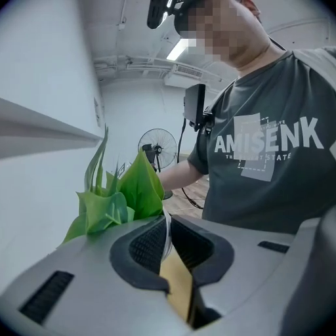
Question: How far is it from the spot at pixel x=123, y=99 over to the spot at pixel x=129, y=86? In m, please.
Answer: About 0.436 metres.

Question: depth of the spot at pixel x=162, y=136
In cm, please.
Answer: Depth: 193.4 centimetres.

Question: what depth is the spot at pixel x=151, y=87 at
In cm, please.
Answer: It's 232.6 centimetres away.

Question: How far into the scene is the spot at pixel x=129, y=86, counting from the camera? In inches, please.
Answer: It's 83.2 inches away.

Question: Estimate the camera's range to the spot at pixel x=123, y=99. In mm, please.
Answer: I'd say 2146 millimetres.

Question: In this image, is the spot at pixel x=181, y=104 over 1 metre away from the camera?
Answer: Yes.

